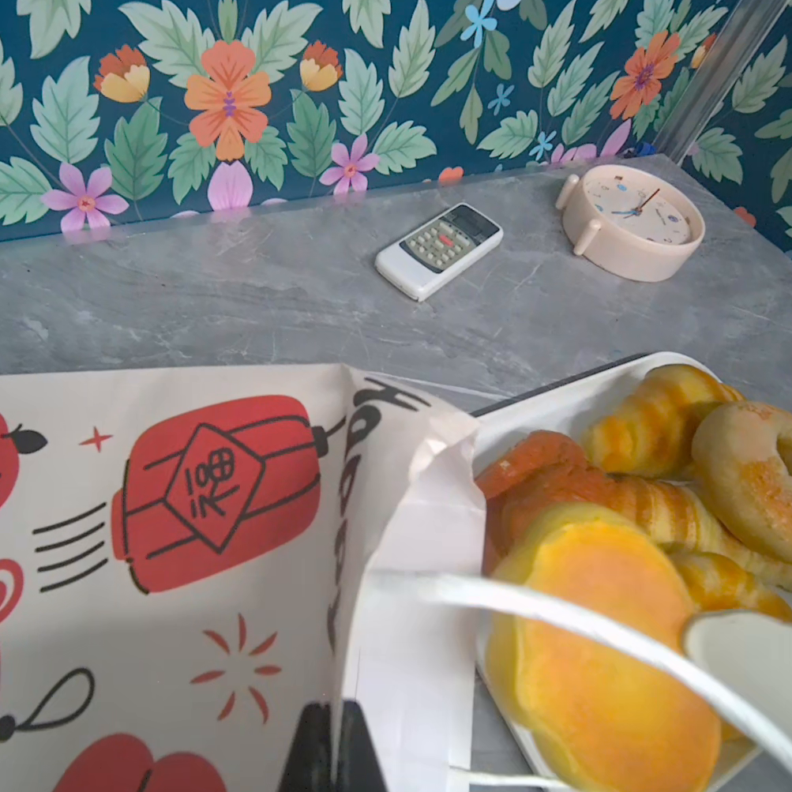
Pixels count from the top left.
As a shutter curtain closes across the frame starting from the right, which is hidden last, the cream alarm clock or the white remote?
[A] the white remote
[B] the cream alarm clock
[A] the white remote
If someone said the white remote is to the right of the cream alarm clock in this photo, would they be wrong?
[A] no
[B] yes
[B] yes
With 12 o'clock as straight ahead, which is closer to the direction of the white tray at (564, 407) for a viewer in front of the camera looking back at it: 9 o'clock or 3 o'clock?
[A] 3 o'clock
[B] 9 o'clock
[B] 9 o'clock
